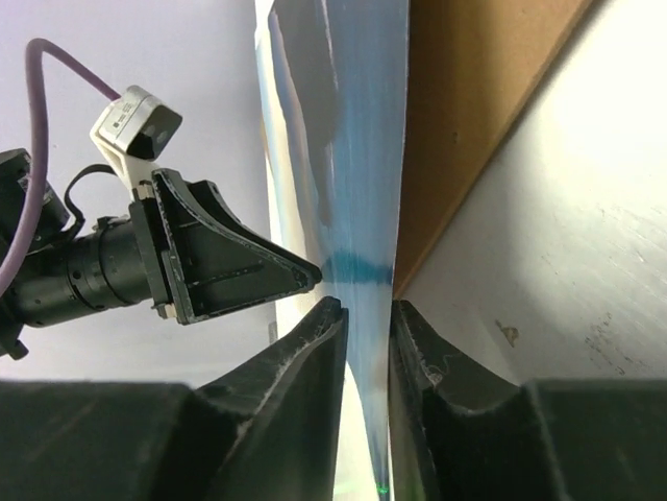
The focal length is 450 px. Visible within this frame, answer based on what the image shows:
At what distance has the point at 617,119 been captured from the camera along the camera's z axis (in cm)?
8.6

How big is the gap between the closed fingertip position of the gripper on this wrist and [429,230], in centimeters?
4.1

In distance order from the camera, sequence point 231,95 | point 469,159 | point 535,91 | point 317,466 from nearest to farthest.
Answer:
point 317,466
point 535,91
point 469,159
point 231,95

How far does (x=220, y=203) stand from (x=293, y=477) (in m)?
0.316

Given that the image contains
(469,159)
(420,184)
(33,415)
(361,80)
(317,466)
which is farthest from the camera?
(361,80)

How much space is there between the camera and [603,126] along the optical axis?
9.0cm

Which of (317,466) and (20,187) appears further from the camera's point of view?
(20,187)

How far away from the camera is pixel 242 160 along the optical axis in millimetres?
586

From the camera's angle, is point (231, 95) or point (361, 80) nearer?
point (361, 80)

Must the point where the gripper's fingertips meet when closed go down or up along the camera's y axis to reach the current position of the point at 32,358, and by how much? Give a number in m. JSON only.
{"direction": "down", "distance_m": 0.131}

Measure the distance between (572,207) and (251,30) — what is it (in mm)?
491

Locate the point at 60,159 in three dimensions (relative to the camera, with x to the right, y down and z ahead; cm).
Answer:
(-30.2, -10.2, 52.7)

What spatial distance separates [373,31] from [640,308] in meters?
0.146

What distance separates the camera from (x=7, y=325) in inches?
12.65

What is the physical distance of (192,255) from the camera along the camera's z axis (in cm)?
30.0

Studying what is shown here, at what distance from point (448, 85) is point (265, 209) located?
50.7cm

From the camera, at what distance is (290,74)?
1.184ft

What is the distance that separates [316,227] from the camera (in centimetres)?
34.2

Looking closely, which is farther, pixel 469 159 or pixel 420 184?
pixel 420 184

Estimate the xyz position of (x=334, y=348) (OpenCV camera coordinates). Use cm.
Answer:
(0.0, 2.3, 10.5)

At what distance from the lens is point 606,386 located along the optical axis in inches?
1.26

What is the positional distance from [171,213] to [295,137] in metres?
0.129

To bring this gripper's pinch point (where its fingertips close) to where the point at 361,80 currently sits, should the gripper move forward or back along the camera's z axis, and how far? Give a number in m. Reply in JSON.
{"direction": "forward", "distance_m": 0.057}

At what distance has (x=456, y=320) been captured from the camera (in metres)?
0.164

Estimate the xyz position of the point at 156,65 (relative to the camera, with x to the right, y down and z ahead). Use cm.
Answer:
(-19.0, -20.0, 50.4)

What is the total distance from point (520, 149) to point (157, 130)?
0.872ft

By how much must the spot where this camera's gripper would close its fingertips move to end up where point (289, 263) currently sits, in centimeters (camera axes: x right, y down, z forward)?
(-3.9, -0.9, 15.8)
